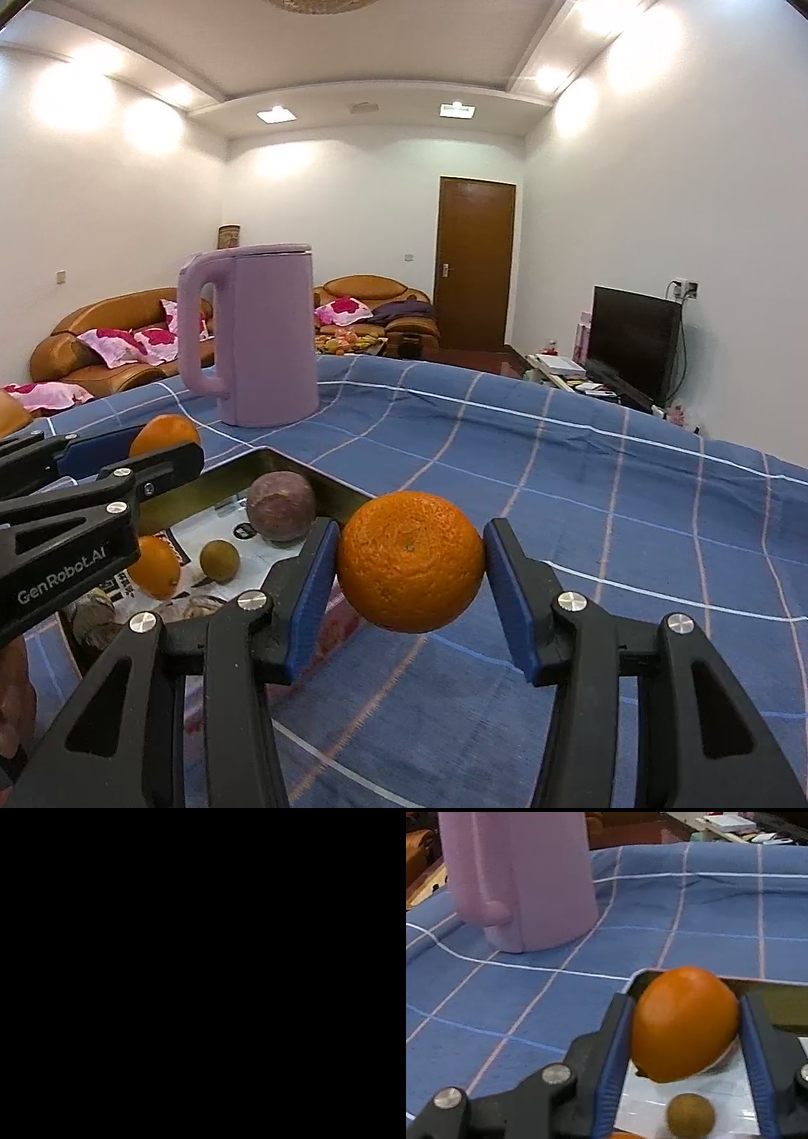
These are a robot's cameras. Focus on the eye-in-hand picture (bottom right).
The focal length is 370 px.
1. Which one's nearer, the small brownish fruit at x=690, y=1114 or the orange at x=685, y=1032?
the orange
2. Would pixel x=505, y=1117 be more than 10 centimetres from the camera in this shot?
no
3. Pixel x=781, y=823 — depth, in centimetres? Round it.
168 centimetres
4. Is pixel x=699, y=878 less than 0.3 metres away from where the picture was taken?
no
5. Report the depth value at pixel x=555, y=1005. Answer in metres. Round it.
0.29 metres
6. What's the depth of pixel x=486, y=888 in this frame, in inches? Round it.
13 inches
